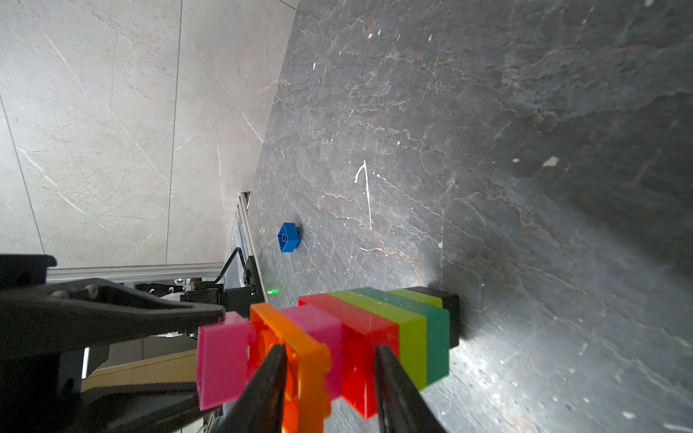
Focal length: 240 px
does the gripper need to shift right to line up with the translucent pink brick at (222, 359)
No.

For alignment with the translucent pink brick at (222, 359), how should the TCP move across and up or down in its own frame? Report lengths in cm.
5.6 centimetres to the left, 2.4 centimetres down.

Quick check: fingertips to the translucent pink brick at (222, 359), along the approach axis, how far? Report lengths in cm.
Around 1.5 centimetres.

